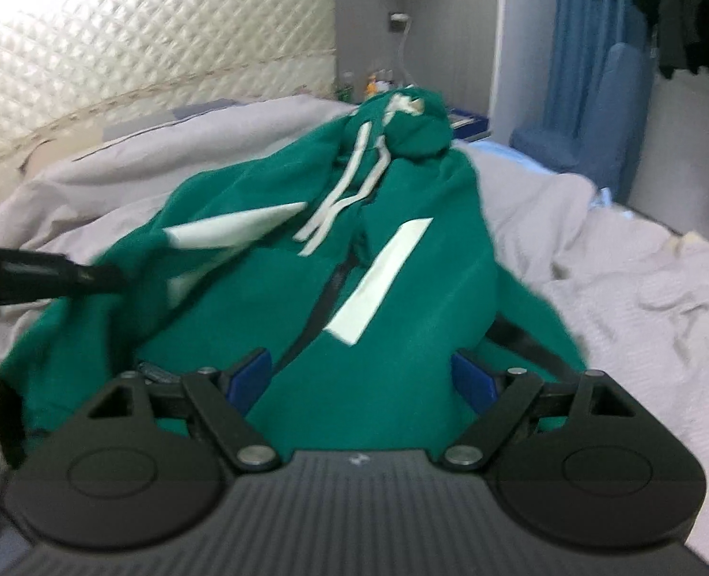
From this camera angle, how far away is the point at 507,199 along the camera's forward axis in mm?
473

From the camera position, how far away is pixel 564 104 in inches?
59.23

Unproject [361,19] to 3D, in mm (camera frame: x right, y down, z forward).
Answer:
(23, -1016, 1050)

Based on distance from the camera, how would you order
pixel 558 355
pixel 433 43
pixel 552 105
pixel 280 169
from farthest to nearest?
pixel 552 105
pixel 433 43
pixel 280 169
pixel 558 355

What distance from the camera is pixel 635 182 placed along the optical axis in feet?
4.79

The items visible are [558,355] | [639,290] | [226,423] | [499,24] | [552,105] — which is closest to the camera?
[226,423]

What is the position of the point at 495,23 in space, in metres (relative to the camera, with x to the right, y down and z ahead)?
(0.516, -0.963, 0.937)

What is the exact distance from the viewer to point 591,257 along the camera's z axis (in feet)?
1.13

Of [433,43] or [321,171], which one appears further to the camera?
[433,43]

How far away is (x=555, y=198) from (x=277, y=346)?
41.8cm

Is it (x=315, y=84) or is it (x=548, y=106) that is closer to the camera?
(x=315, y=84)

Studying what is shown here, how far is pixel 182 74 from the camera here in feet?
2.40

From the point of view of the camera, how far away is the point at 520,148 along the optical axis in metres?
1.33

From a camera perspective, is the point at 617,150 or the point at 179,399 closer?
the point at 179,399

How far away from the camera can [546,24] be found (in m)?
1.16

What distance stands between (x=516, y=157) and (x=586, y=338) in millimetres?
574

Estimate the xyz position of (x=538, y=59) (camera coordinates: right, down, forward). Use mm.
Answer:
(883, -1082, 1246)

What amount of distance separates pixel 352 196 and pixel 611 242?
36.3 cm

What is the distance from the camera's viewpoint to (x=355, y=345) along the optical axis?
24.0 centimetres

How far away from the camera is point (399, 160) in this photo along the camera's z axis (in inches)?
20.51

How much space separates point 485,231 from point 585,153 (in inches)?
43.10

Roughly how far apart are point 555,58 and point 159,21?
185.8 centimetres

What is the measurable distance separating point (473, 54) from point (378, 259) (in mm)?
1243
